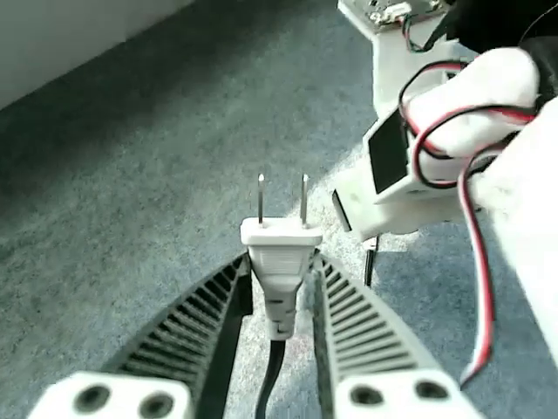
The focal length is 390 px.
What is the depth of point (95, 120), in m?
0.371
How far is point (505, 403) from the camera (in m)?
0.280
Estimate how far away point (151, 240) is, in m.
0.318
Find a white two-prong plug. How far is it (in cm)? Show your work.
Position in the image: (282, 244)
Edge pixels: (251, 263), (316, 246)
Size in the image = sqrt((316 - 251)**2 + (263 - 246)**2) = 67 px
Real size ~ 2.0 cm
Distance = focal length * real size / size in the image = 390 * 2.0 / 67 = 11.6 cm
